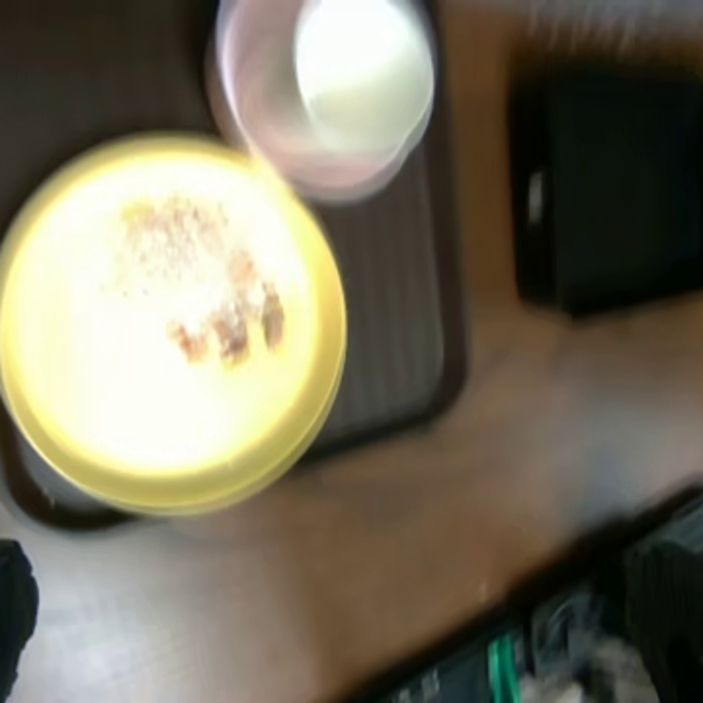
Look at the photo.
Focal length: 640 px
[request] How much approach distance remains between the fingertips and the black tray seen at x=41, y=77 (millimeters)?
[reply] 242
[request] Right or left: which way to slide the gripper toward the black tray?
[reply] left
[request] Figure out if the end effector must move up or down in its own image frame to point at the black tray.
[reply] up
